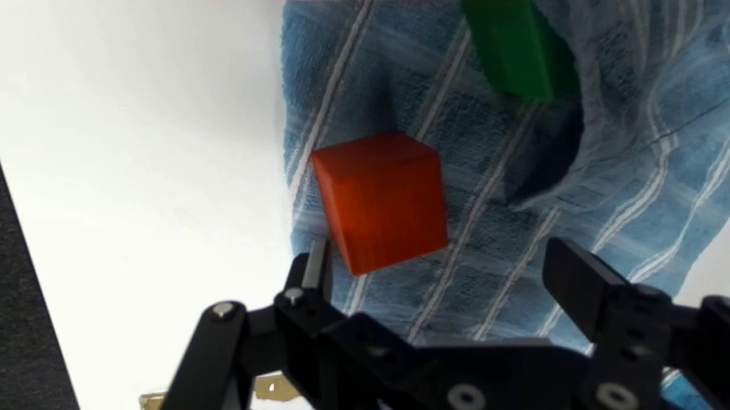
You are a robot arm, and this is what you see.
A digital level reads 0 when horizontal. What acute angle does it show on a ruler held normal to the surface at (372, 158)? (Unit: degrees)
0
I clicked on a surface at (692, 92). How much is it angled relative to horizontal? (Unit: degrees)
16
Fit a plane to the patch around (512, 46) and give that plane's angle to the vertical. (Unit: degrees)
2
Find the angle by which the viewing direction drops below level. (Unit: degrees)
61
